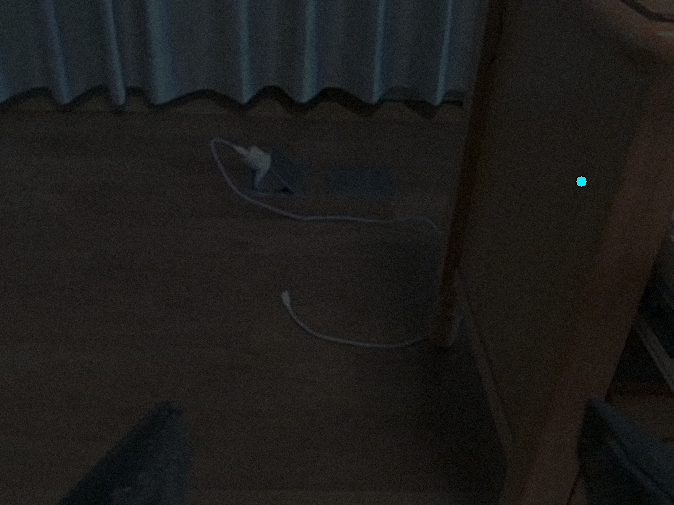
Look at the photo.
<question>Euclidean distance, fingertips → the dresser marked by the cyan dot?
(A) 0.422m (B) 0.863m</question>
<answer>A</answer>
